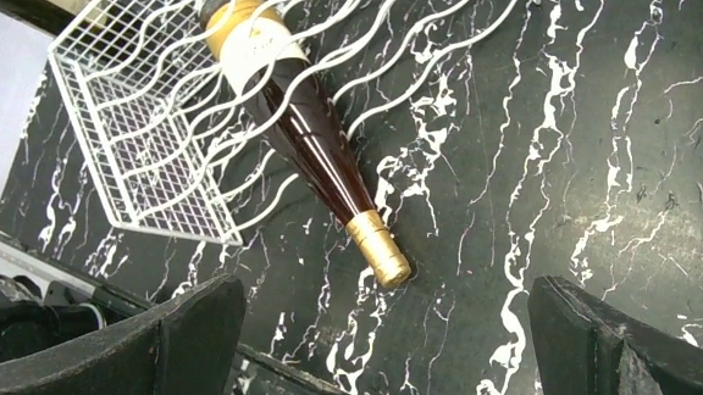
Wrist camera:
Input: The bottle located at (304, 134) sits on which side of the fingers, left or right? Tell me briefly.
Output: I'm going with left.
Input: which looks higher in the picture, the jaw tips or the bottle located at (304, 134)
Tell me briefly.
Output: In the picture, the bottle located at (304, 134) appears higher than the jaw tips.
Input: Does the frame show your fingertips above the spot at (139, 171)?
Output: No.
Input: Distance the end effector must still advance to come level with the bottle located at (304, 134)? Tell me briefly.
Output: 27.0 centimetres in the pointing direction.
